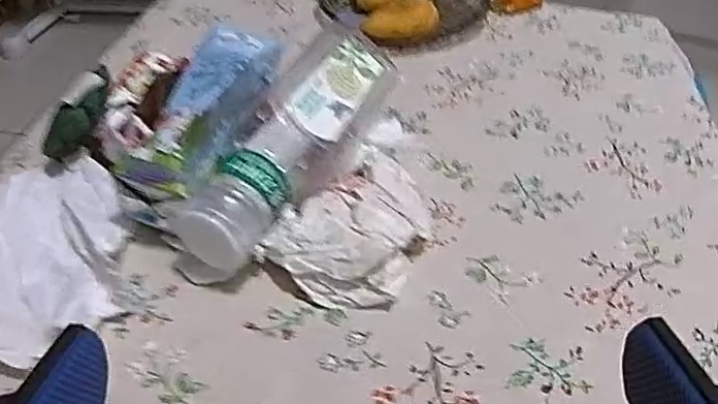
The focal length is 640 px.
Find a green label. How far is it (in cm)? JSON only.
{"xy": [248, 166], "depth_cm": 29.5}
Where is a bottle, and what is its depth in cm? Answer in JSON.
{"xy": [333, 92], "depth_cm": 33.0}
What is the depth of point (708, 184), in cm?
36.3
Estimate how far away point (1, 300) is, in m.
0.281
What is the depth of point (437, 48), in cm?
50.9
